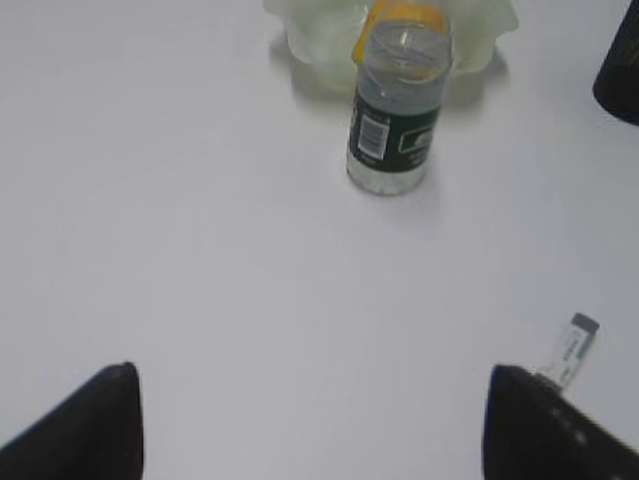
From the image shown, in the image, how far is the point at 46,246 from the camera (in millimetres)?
429

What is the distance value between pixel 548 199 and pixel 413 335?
0.533 feet

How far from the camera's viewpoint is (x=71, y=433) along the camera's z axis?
0.296ft

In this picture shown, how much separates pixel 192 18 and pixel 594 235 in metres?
0.40

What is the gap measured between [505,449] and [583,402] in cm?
30.4

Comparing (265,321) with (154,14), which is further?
(154,14)

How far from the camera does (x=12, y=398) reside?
36.0 cm

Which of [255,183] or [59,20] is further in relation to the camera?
[59,20]

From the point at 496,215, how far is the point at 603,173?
0.10 m

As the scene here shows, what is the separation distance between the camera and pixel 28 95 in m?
0.53

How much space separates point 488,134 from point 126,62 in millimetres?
310

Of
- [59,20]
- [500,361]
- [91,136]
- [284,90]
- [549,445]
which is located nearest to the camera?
[549,445]

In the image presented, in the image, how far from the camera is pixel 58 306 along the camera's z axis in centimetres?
40.0

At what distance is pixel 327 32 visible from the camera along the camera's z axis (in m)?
0.60

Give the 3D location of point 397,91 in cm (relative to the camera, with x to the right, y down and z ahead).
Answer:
(4.8, -9.2, 41.0)

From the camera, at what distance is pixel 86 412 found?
0.10 meters

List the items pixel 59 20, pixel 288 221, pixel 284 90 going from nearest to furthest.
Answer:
pixel 288 221, pixel 284 90, pixel 59 20

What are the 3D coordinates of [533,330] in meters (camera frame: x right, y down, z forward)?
(0.131, 0.055, 0.412)

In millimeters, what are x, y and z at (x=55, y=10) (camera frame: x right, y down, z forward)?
(-246, -214, 609)

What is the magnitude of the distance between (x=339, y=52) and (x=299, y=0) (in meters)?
0.06

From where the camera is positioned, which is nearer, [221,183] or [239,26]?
[221,183]

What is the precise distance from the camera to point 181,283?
0.42m

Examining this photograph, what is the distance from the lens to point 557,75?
23.05 inches
